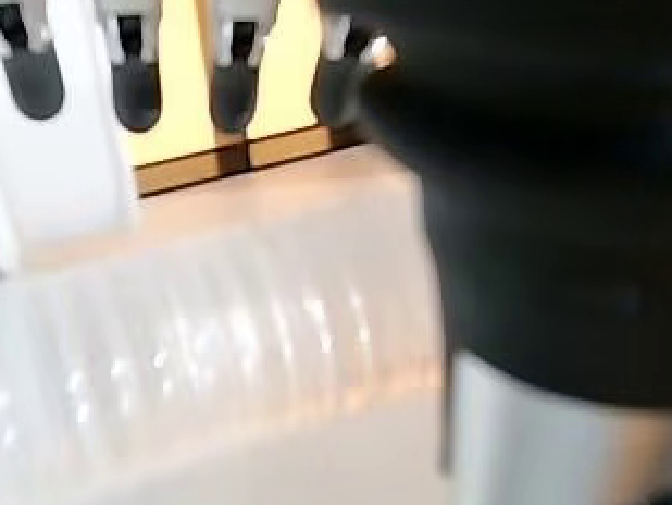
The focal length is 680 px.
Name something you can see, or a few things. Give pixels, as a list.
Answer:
- ribbed bottle (153,358)

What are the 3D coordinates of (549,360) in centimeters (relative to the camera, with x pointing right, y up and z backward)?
(2.0, -1.1, -6.9)

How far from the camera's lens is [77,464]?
0.148 metres

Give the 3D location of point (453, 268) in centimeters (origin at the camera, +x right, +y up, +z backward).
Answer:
(1.1, -0.2, -7.2)

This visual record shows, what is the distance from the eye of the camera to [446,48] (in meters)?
0.062

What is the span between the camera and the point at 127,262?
16.8 cm

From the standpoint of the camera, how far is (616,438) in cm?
7.1

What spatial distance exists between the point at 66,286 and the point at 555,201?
130mm

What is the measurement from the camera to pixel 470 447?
0.080 m

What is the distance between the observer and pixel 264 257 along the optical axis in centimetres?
17.2

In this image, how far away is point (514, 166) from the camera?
62 millimetres

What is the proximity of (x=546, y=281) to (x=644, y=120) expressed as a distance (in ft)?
0.050

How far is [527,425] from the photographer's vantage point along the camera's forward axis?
0.074m

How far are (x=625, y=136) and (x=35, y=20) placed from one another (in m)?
0.135
